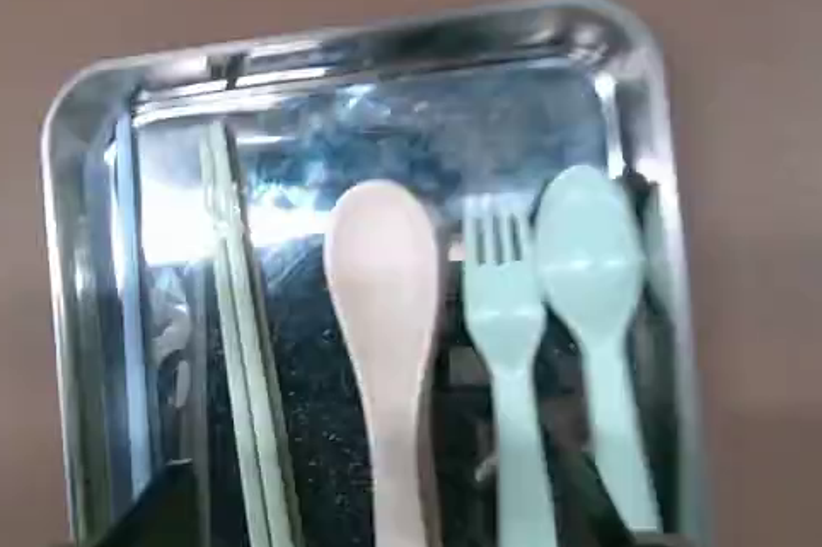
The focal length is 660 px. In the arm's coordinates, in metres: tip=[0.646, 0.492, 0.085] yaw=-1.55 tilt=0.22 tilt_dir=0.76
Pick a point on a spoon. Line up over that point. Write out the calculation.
Spoon: at (585, 232)
Spot straight below the gripper: (417, 418)
Error right in the picture: about 0.052 m
Error up in the picture: about 0.058 m
Picture right, in the arm's axes = (cos(yaw), sin(yaw)) = (cos(-1.55), sin(-1.55)) = (0.021, -1.000)
Picture up, in the arm's axes = (-sin(yaw), cos(yaw)) = (1.000, 0.021)
Move = error right * picture right + error up * picture up = 0.052 * (0.021, -1.000) + 0.058 * (1.000, 0.021) = (0.059, -0.051) m
New position = tip + move = (0.646, 0.492) + (0.059, -0.051) = (0.705, 0.441) m
Distance to move = sqrt(0.059^2 + (-0.051)^2) = 0.078 m
Lined up before the move (within 0.02 m)? 0.078 >= 0.02, so no
